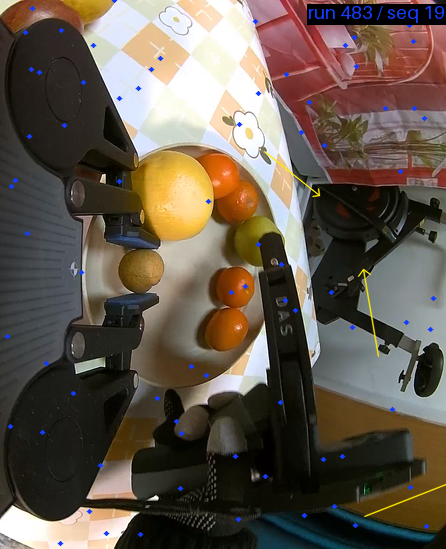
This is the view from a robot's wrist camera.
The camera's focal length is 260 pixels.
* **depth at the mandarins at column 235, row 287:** 22.6 centimeters.
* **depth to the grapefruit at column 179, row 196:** 14.2 centimeters.
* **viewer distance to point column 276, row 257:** 17.9 centimeters.
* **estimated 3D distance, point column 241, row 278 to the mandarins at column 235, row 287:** 1.0 centimeters.
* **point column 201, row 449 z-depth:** 14.1 centimeters.
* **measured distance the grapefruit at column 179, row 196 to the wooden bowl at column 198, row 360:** 15.2 centimeters.
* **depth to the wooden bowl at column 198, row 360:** 22.6 centimeters.
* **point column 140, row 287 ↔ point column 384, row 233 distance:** 112.6 centimeters.
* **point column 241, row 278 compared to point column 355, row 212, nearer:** Point column 241, row 278.
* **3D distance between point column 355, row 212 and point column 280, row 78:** 70.6 centimeters.
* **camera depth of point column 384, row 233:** 93.7 centimeters.
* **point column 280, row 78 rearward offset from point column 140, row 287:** 52.2 centimeters.
